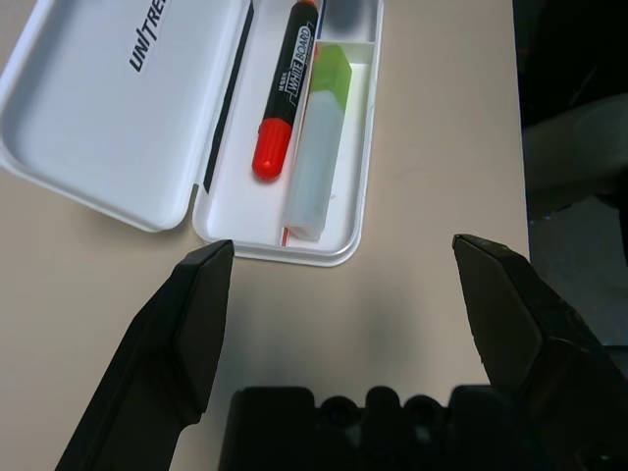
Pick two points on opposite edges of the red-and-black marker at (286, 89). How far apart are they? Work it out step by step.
True span ≈ 1.7 cm
Endpoints: (271, 86), (300, 93)
Apparent span = √((300 − 271)² + (93 − 86)²) = 30 px
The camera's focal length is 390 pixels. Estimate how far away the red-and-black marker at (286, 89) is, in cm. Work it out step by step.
Depth = focal length × true span ÷ apparent span = 390 × 1.7 ÷ 30 = 22.1 cm
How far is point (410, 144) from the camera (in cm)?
21.9
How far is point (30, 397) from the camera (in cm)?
18.0
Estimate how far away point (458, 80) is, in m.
0.234
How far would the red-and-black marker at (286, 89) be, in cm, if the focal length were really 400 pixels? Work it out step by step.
Depth = focal length × true span ÷ apparent span = 400 × 1.7 ÷ 30 = 22.7 cm
